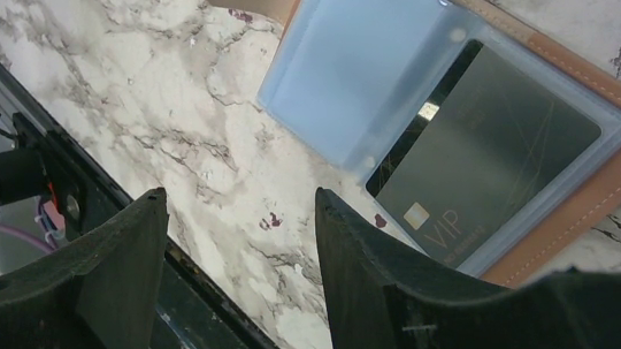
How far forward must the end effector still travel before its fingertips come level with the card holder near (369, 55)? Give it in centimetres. 8 cm
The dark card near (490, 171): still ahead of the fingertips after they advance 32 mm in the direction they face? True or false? false
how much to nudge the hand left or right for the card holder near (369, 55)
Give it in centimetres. right 6 cm
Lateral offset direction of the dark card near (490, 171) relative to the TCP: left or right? right
